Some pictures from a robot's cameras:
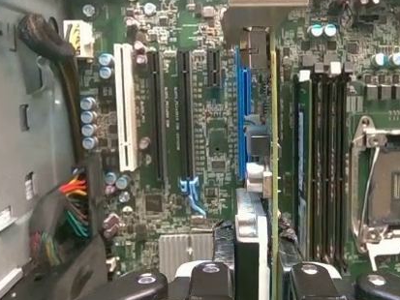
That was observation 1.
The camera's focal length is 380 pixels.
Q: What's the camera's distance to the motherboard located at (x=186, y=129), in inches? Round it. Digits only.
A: 10
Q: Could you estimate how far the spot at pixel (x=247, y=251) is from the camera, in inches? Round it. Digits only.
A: 5
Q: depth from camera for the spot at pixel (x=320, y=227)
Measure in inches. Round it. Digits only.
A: 11
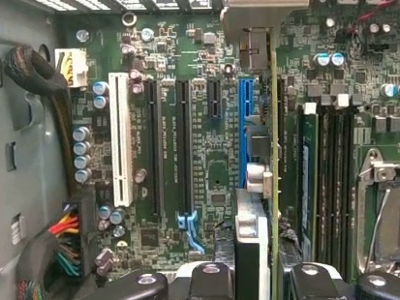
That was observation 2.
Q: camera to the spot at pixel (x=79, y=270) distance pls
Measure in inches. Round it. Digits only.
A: 10
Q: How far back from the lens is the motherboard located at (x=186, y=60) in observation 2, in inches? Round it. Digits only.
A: 10
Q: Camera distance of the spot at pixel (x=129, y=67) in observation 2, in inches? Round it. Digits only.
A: 10
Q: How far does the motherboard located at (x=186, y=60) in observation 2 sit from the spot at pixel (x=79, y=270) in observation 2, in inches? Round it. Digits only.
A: 6
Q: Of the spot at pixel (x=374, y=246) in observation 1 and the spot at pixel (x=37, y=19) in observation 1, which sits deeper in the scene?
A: spot at pixel (x=374, y=246) in observation 1
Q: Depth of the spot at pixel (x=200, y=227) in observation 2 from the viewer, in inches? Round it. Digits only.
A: 11
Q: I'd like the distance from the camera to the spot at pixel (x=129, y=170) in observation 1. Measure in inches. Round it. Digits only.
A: 11
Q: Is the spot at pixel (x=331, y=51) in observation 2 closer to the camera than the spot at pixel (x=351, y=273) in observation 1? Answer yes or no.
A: Yes
